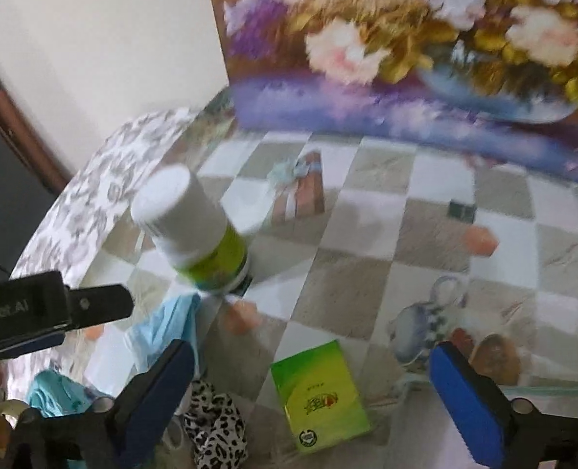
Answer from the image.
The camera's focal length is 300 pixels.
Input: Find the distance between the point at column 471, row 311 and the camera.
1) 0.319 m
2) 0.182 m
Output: 2
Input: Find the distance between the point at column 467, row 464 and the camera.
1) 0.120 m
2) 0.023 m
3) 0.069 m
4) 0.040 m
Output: 1
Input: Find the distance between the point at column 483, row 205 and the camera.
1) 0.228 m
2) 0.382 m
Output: 1
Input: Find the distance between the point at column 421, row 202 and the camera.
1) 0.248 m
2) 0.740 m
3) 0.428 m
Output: 1
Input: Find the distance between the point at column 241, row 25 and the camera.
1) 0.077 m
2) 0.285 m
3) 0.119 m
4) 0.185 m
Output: 2
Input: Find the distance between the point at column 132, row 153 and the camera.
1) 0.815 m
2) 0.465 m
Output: 2
